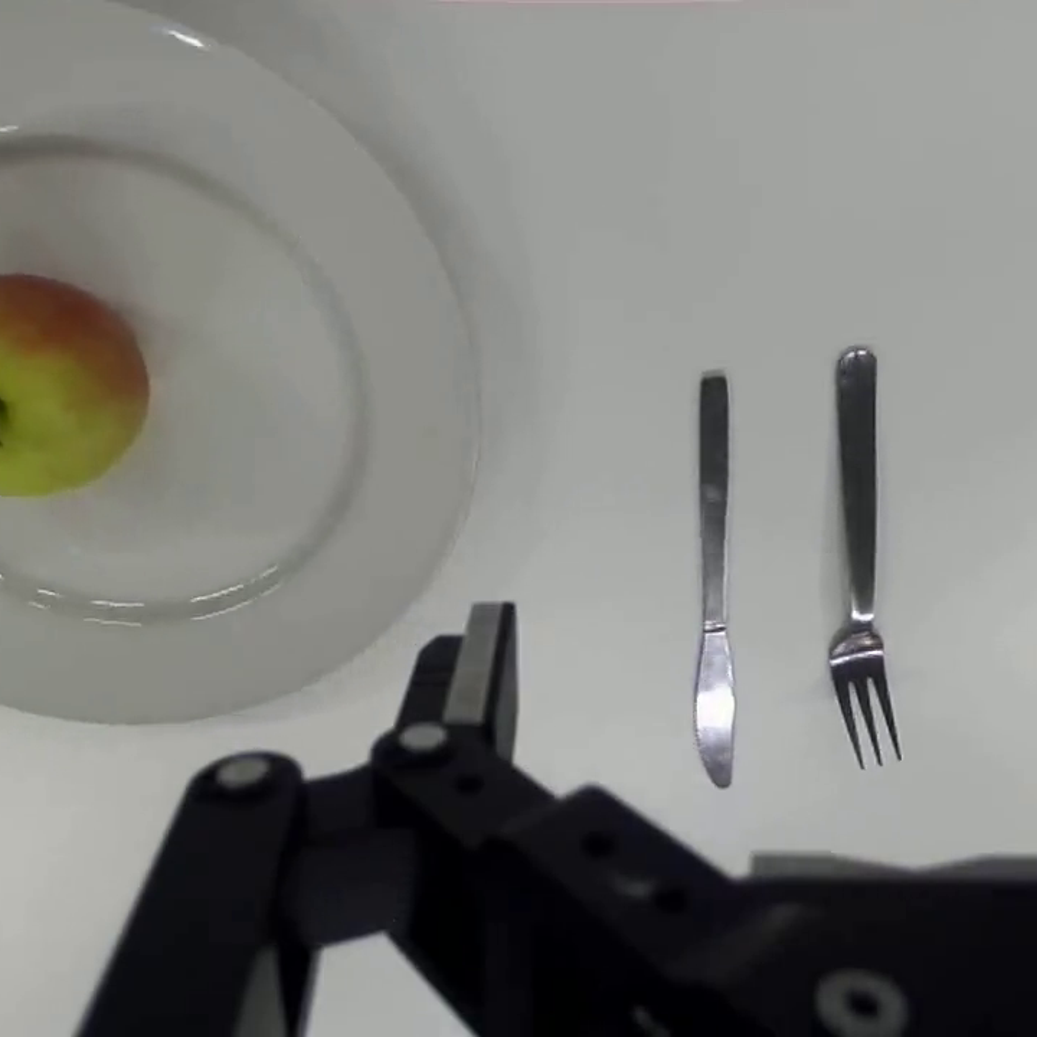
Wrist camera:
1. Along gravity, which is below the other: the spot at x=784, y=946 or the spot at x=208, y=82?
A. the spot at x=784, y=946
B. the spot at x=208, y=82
B
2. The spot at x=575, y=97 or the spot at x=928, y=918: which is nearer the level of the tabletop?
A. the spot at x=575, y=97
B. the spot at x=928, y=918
A
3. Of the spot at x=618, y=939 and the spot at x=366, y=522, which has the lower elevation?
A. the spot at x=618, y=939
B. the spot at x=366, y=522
B
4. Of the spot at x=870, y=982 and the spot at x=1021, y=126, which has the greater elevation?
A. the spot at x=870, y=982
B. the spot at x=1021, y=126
A
